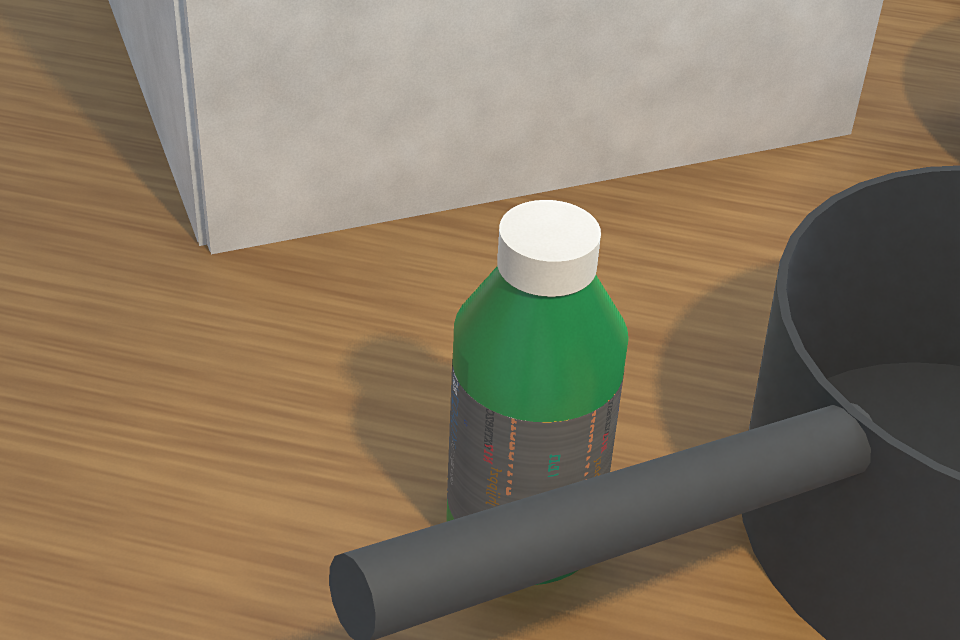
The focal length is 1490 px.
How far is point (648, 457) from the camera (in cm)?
55.0
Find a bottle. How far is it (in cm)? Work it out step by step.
Position in the image: (535, 365)
Opposite edges: (452, 359), (624, 365)
Size in the image = √((624 - 452)² + (365 - 359)²) = 172 px
True size ≈ 5.3 cm
Depth = focal length × true size / size in the image = 1490 × 5.3 / 172 = 45.9 cm
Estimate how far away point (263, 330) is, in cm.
59.5
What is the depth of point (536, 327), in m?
0.44
